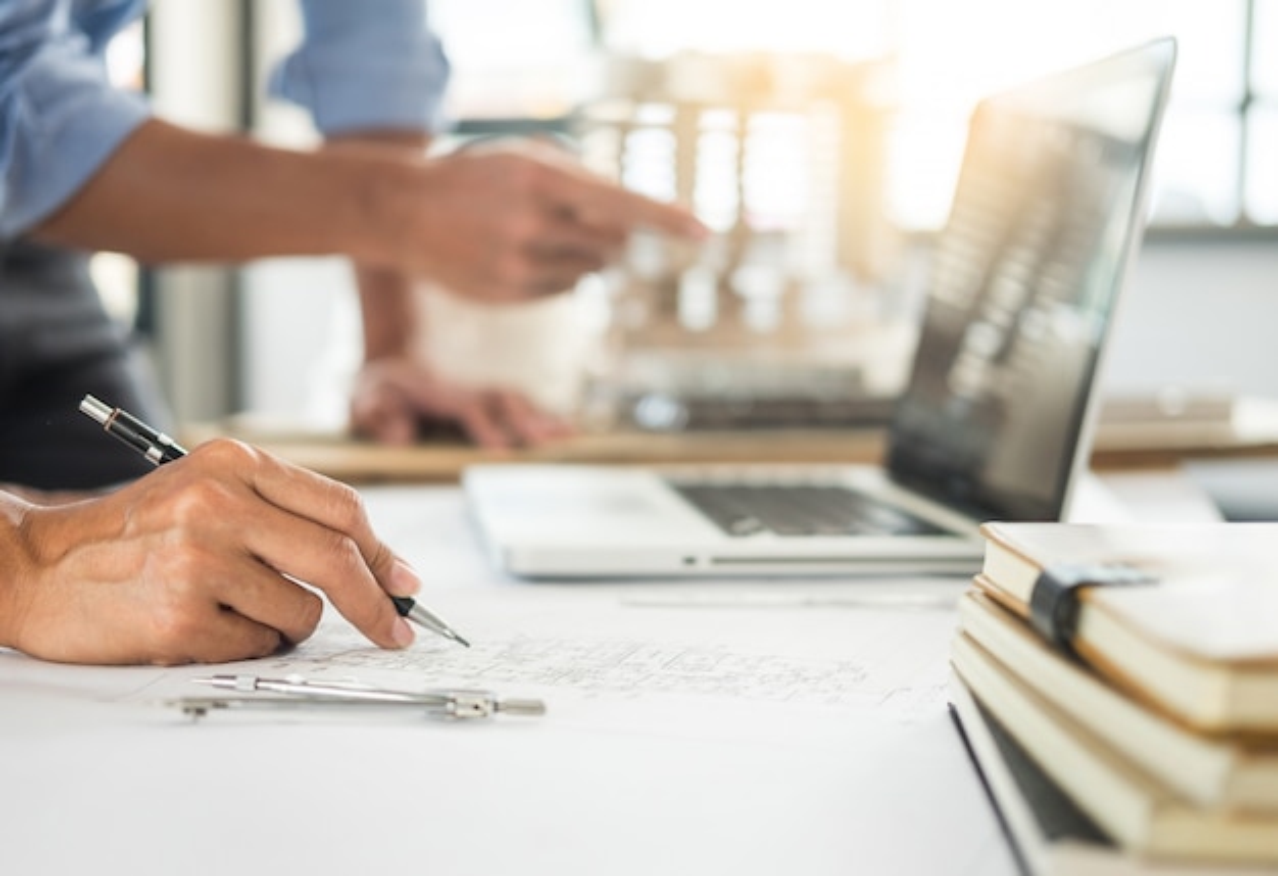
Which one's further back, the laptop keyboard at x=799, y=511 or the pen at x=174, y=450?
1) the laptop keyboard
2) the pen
1) the laptop keyboard

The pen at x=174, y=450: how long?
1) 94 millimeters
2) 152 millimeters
2) 152 millimeters

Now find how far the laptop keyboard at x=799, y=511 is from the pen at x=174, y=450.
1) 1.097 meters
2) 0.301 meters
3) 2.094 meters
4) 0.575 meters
2) 0.301 meters

